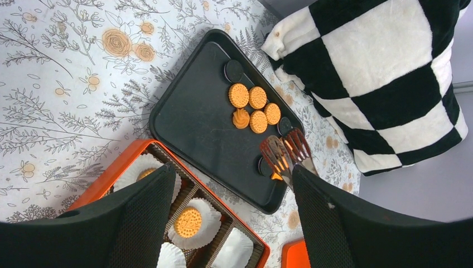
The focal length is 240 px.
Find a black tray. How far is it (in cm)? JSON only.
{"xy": [191, 125], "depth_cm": 42.0}
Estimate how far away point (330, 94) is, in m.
0.538
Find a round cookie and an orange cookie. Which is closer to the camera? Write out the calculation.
Round cookie: at (271, 110), depth ≈ 53.8 cm
Orange cookie: at (239, 95), depth ≈ 47.5 cm
Depths: 47.5 < 53.8
Answer: orange cookie
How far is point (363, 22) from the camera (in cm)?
42.7
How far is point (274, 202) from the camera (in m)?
0.534
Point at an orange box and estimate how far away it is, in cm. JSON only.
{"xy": [199, 257], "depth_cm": 39.9}
